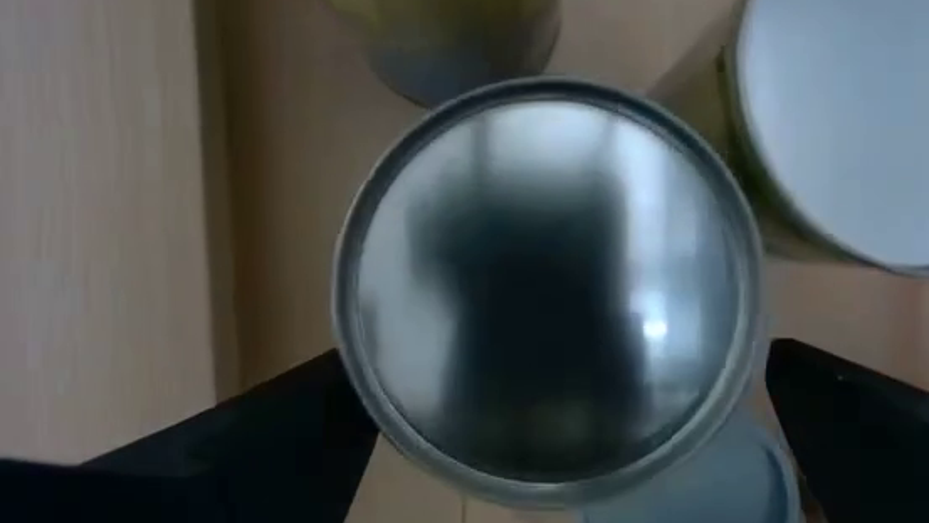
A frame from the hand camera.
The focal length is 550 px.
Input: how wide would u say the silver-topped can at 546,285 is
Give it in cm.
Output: roughly 6.1 cm
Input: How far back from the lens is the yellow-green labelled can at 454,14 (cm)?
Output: 10.5 cm or so.
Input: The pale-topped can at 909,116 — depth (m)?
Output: About 0.079 m.
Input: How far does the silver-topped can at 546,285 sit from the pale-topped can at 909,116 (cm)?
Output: Roughly 5.9 cm.
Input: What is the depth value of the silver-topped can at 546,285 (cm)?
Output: It's roughly 7.7 cm from the lens.
